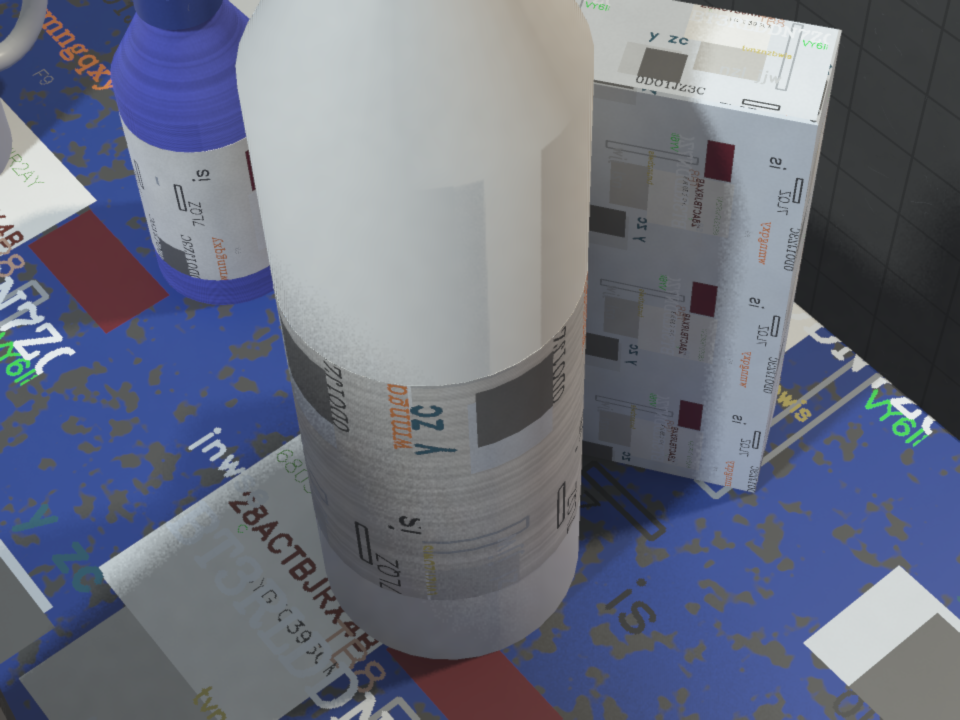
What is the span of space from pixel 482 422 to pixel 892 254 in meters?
0.60

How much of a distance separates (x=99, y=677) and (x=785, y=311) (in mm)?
254

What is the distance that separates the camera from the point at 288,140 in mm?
436

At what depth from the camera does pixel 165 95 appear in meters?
0.63

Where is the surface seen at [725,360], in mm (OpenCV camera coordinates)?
(79, 0, 597)

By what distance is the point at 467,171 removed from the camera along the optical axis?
430mm

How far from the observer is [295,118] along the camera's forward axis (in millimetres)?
433

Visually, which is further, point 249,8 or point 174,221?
point 249,8

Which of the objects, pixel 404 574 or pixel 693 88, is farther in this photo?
pixel 404 574

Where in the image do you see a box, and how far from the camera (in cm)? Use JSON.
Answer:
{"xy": [696, 228], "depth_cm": 55.0}

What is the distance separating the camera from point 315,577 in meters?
0.64

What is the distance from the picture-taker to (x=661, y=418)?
63.2cm

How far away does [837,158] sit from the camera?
1.05 m

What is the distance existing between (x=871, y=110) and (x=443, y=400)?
0.57m

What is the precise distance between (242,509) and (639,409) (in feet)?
0.47

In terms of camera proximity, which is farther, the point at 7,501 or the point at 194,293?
the point at 194,293

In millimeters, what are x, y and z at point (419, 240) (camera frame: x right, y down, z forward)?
(-14, -29, 445)

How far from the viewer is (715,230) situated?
549mm
